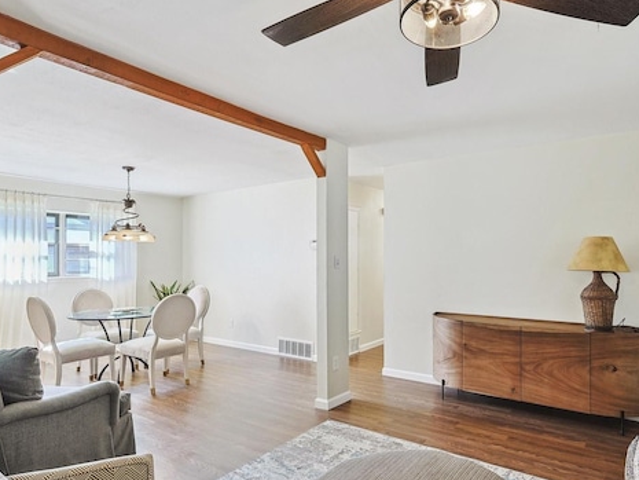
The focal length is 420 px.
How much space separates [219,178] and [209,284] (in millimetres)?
2046

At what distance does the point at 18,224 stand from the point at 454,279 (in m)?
5.30

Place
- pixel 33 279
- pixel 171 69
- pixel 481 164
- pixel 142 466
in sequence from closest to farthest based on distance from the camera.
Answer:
pixel 142 466
pixel 171 69
pixel 481 164
pixel 33 279

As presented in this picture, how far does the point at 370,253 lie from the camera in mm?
6129

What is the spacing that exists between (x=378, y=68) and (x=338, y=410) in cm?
275

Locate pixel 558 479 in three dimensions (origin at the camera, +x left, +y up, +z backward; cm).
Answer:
(-144, -144, -231)

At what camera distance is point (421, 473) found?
1.59m

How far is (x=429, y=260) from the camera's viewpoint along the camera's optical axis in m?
4.35

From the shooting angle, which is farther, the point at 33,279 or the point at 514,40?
the point at 33,279

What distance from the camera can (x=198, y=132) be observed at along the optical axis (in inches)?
145

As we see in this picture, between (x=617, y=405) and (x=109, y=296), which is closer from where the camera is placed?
(x=617, y=405)

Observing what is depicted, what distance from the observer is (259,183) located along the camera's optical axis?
6061mm

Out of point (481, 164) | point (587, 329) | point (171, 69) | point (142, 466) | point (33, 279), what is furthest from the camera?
point (33, 279)

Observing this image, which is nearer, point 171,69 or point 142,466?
point 142,466

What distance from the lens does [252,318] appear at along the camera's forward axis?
6267 mm

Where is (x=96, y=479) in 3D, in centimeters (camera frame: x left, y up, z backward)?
(80, -87, -155)

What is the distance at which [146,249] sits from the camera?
22.5 feet

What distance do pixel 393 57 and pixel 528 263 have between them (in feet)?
8.12

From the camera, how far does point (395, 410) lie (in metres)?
3.52

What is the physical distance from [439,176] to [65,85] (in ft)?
10.6

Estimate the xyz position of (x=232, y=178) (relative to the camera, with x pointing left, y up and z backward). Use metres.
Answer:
(1.10, 0.80, -5.62)

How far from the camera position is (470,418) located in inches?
129

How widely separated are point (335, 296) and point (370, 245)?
8.19ft
